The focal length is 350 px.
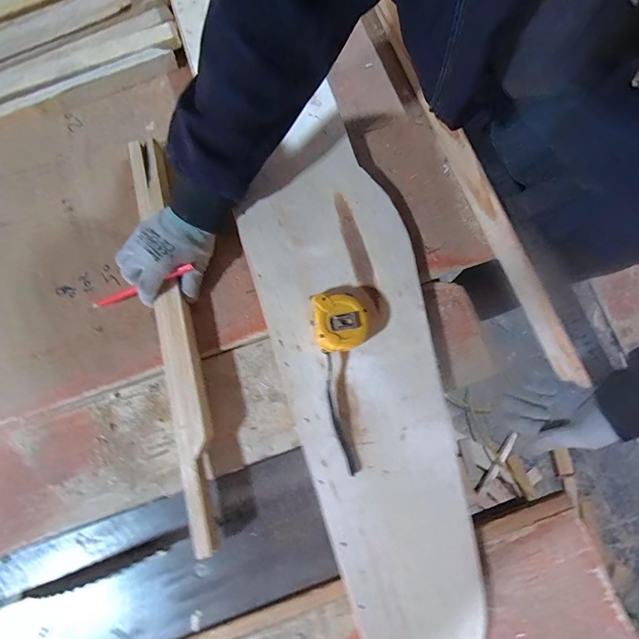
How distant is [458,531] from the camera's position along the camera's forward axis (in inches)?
16.04

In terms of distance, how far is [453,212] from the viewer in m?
0.511

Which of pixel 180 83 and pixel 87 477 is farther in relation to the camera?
pixel 180 83

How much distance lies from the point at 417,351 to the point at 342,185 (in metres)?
0.246

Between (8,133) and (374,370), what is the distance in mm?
640

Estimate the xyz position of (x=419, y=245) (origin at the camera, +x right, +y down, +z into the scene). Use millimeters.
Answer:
(142, -105, 500)

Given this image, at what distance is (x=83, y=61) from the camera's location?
52.6 cm

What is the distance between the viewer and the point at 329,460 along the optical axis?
401mm

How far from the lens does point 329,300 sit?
414 millimetres

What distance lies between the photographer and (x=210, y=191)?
1.378 ft

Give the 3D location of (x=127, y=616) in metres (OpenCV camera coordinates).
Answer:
(-0.228, 0.353, 0.417)

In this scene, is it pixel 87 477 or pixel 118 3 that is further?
pixel 118 3

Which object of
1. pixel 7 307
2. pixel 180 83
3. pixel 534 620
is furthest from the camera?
pixel 180 83

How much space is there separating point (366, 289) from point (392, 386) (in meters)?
0.127

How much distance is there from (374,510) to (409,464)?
0.213ft

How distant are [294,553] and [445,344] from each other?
32.2cm

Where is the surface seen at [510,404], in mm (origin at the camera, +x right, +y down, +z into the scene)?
(285, 127, 522)

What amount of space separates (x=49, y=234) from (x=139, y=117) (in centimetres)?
22.2

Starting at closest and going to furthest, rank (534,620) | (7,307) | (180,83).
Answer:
(534,620) < (7,307) < (180,83)

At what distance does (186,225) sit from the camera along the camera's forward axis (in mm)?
424

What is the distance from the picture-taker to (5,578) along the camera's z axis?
432 millimetres

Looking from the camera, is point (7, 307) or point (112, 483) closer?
point (112, 483)

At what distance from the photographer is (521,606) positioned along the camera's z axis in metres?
0.407
